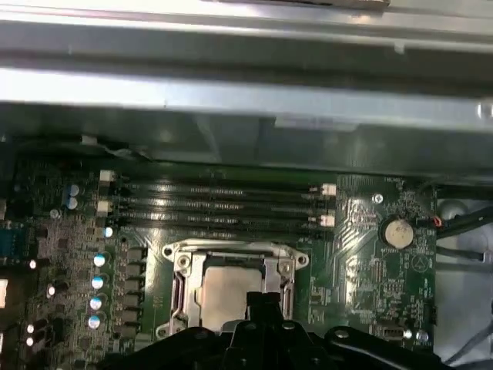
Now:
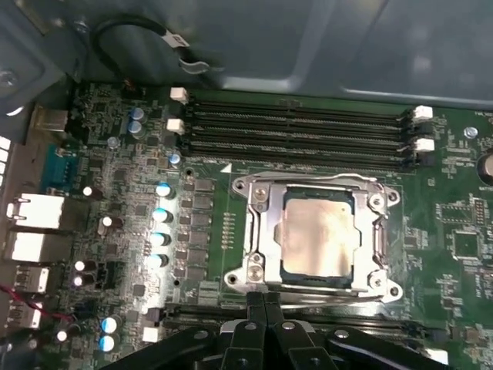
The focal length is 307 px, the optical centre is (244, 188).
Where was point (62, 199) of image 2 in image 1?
[6, 281]
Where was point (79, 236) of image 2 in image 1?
[31, 297]
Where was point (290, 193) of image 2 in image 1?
[210, 260]
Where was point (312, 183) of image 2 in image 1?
[230, 251]
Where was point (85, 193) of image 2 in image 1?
[31, 266]
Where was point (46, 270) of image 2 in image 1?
[2, 335]
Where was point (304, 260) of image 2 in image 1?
[220, 319]
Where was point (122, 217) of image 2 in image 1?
[68, 281]
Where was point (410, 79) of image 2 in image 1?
[316, 162]
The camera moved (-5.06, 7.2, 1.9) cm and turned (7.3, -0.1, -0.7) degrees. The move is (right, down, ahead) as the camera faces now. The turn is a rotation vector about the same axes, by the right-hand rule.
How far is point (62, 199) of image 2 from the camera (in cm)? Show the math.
Same point in image 1: (6, 281)
Lens distortion: small
With the camera's turn undone = (6, 281) rotated by (-7.3, 0.1, 0.7) degrees = (-6, 322)
Disparity in y = 322 - 199 = 123 px
Pixels from centre = 322 - 188 = 134 px
Depth = (focal length * move down - pixels from centre * move ahead) / disparity = (307 * 7.2 - 134 * 1.9) / 123 = (2210.4 - 254.6) / 123 = 1955.8 / 123 = 15.9 cm
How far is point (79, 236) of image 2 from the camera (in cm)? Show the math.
Same point in image 1: (31, 297)
Lens distortion: small
With the camera's turn undone = (31, 297) rotated by (-7.3, 0.1, 0.7) degrees = (18, 340)
Disparity in y = 340 - 236 = 104 px
Pixels from centre = 340 - 188 = 152 px
Depth = (focal length * move down - pixels from centre * move ahead) / disparity = (307 * 7.2 - 152 * 1.9) / 104 = (2210.4 - 288.8) / 104 = 1921.6 / 104 = 18.5 cm
